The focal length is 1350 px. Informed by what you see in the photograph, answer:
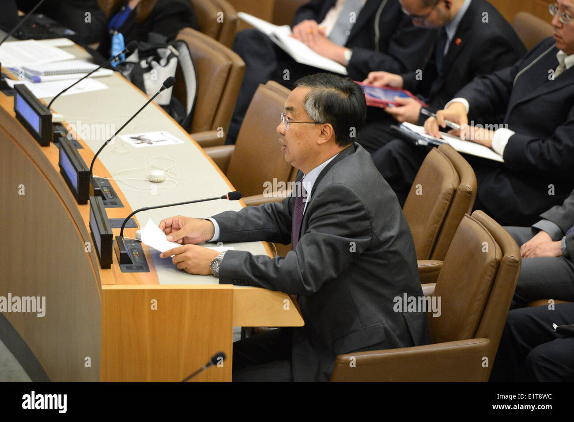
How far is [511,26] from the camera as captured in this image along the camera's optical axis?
7738 millimetres

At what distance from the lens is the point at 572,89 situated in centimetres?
581

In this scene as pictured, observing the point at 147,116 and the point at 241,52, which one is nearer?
the point at 147,116

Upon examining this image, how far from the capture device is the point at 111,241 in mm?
3463

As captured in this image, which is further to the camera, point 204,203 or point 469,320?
point 204,203

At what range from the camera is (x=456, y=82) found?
723cm

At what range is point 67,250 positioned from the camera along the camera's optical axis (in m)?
4.27

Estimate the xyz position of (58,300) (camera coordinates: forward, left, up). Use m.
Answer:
(4.47, 0.76, -0.30)

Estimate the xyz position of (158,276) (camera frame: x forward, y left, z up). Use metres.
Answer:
(3.53, 0.33, -0.17)

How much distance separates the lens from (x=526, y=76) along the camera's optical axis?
6.44 meters

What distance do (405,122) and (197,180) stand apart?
7.08ft

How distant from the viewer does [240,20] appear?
35.3 feet

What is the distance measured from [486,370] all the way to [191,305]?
85 cm

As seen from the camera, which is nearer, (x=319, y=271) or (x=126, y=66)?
(x=319, y=271)

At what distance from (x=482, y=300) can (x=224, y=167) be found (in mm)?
2808

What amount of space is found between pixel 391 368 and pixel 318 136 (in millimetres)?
696

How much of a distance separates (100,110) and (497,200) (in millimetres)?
1807

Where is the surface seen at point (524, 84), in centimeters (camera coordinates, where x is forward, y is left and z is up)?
(639, -112, 60)

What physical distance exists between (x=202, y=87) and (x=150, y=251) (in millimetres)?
3096

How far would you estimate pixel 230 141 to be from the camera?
27.0ft

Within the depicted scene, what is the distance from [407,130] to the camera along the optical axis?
253 inches

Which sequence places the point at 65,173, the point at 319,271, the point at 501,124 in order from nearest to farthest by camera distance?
the point at 319,271 → the point at 65,173 → the point at 501,124

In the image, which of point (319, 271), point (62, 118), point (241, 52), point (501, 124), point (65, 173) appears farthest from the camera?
point (241, 52)
